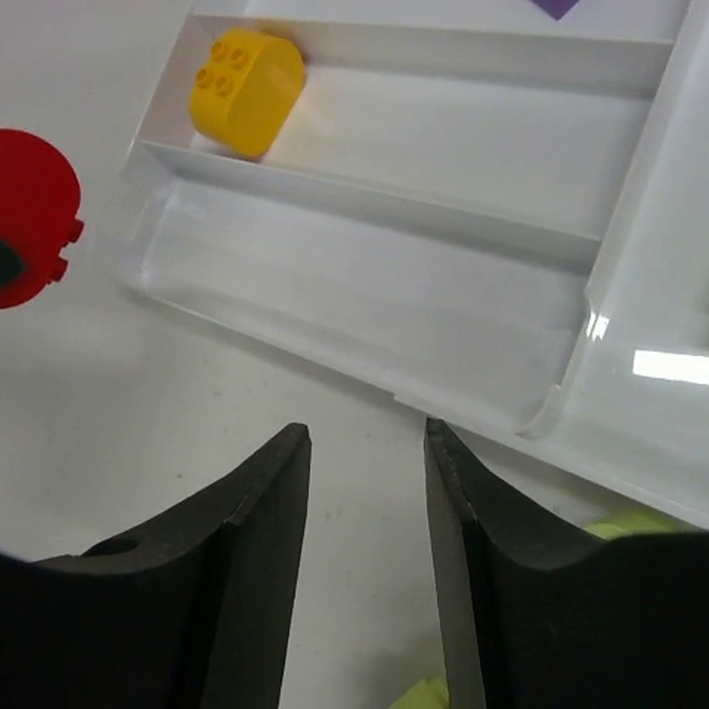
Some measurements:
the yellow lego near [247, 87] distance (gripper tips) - 0.23 m
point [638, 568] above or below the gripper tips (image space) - below
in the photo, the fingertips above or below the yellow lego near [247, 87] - below
